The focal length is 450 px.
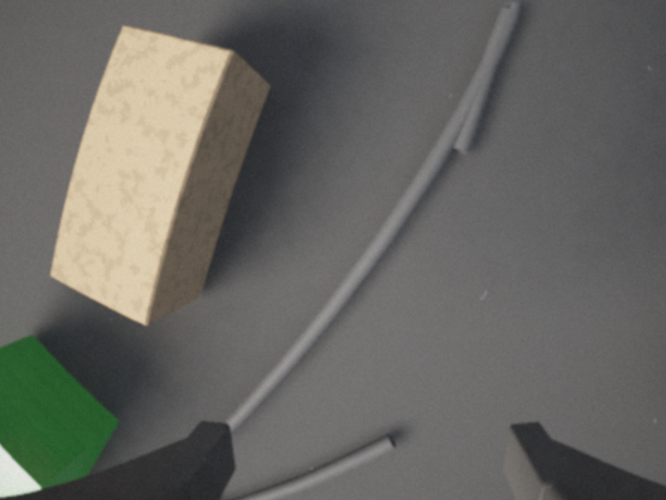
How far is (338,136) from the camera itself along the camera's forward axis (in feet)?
0.520

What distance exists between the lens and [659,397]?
0.154m

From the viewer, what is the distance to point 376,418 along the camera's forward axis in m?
0.169

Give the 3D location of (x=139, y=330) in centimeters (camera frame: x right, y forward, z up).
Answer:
(-8.1, 17.6, -3.3)

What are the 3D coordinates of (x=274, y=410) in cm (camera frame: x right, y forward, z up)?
(-2.4, 17.3, -6.4)

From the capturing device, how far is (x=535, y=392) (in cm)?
16.0

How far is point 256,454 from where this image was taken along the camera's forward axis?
17.7cm

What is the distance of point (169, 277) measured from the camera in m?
0.135

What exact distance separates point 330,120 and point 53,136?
125 millimetres

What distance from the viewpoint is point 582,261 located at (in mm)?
153

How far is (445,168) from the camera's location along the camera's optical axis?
6.11 inches
